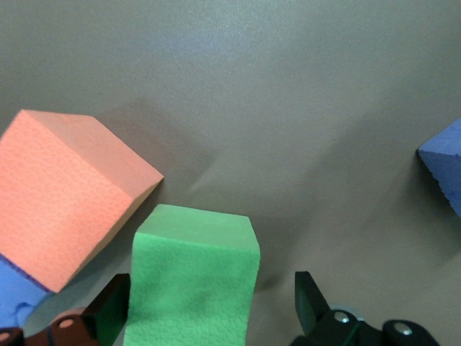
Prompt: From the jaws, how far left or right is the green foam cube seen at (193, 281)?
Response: 0.7cm left

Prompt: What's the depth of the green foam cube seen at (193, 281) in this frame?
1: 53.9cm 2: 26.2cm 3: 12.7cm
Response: 3: 12.7cm

